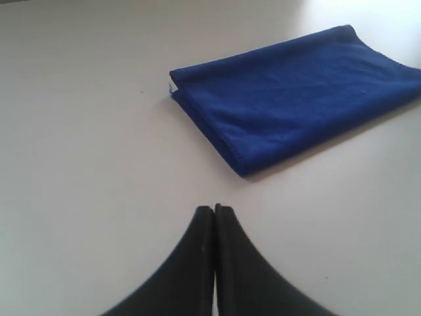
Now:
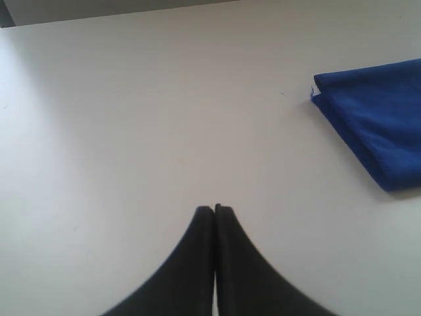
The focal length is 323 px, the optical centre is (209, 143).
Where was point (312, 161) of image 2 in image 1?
[175, 159]
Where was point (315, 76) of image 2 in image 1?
[170, 72]
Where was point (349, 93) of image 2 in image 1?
[204, 86]
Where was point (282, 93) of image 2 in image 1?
[142, 92]
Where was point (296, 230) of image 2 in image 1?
[162, 235]
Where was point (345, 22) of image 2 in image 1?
[199, 15]
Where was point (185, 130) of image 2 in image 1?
[31, 147]
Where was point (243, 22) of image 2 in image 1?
[96, 16]
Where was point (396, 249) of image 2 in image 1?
[253, 231]
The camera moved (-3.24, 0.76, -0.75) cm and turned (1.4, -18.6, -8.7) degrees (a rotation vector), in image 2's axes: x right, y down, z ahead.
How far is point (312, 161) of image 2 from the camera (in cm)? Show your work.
Match in image 1: (175, 159)
Lens distortion: small
With the camera's turn undone = (175, 159) rotated by (-1.4, 18.6, 8.7) degrees = (278, 170)
Parallax in x = 278 - 312 = -34 px
Pixels from centre = 278 - 209 = 69 px
Depth = (focal length * move right - pixels from centre * move ahead) / parallax = (323 * (-3.24) - 69 * (-0.75)) / (-34) = (-1046.52 - (-51.75)) / (-34) = -994.77 / (-34) = 29.3 cm
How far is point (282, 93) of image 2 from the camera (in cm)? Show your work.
Match in image 1: (142, 92)
Lens distortion: small
With the camera's turn undone = (142, 92) rotated by (-1.4, 18.6, 8.7) degrees = (255, 99)
Parallax in x = 255 - 282 = -27 px
Pixels from centre = 255 - 209 = 46 px
Depth = (focal length * move right - pixels from centre * move ahead) / parallax = (323 * (-3.24) - 46 * (-0.75)) / (-27) = (-1046.52 - (-34.5)) / (-27) = -1012.02 / (-27) = 37.5 cm
